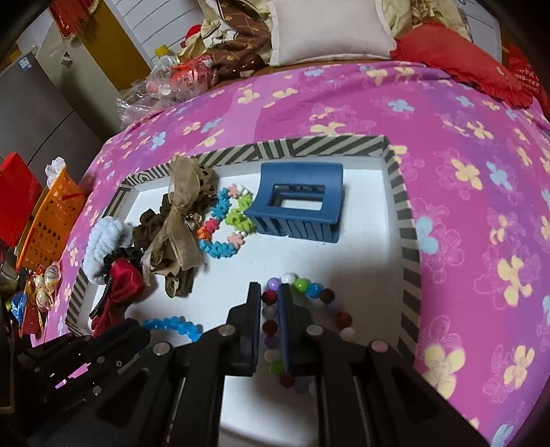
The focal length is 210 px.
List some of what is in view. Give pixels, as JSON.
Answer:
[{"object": "multicoloured round-bead bracelet", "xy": [309, 292]}]

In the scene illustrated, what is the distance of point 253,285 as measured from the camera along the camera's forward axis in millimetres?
115

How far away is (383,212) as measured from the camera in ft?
0.445

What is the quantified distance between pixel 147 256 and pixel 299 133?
0.655 feet

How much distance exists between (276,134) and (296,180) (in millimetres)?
114

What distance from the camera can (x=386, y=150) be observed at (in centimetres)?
12.6

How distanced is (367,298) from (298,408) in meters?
0.080

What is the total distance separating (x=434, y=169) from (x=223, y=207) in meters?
0.200

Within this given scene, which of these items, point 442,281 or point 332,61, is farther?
point 332,61

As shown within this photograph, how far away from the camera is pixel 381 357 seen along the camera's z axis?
59 mm

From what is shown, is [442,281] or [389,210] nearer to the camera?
[442,281]

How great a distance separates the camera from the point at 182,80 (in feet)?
1.787

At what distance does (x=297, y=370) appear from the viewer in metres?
0.066

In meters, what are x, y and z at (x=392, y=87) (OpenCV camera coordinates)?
(0.191, -0.222, 0.213)

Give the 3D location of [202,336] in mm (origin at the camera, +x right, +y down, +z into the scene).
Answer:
(-25, 40, 73)

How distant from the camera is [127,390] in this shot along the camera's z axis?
4.4 centimetres

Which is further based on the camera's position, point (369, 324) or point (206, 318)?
point (206, 318)

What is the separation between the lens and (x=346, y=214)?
0.480 ft
